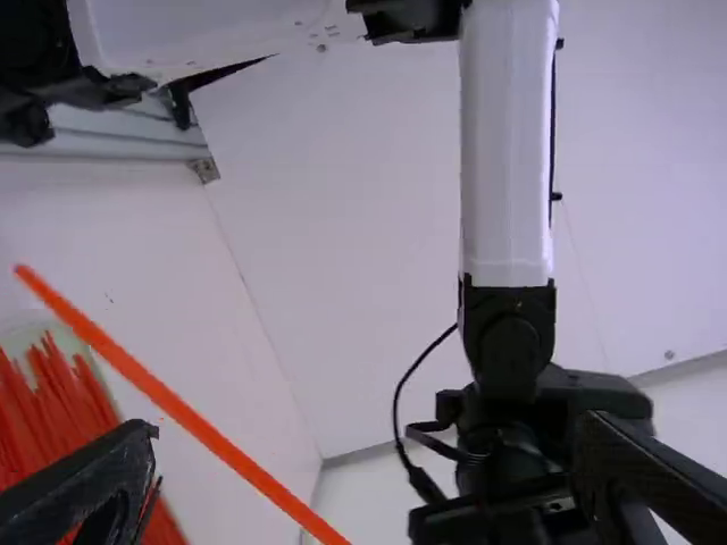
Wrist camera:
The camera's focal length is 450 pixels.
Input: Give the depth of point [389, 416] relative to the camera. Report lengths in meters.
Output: 0.905 m, roughly.
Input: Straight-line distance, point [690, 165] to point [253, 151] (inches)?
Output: Just about 29.5 in.
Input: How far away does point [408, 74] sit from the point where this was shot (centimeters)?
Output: Point [408, 74] sits about 74.7 cm away.
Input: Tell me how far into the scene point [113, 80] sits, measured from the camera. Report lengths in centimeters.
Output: Roughly 30.8 cm from the viewpoint.
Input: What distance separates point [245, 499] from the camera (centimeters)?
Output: Approximately 63.4 cm.
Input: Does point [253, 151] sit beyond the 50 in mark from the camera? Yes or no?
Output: no
